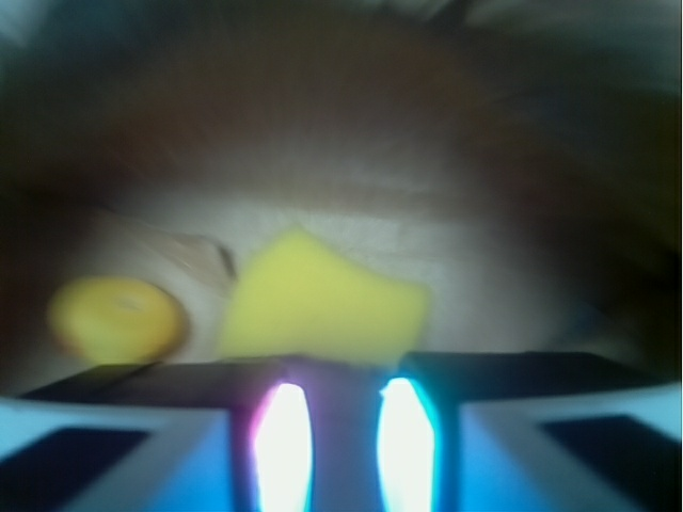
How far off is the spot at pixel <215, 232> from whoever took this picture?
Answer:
133 millimetres
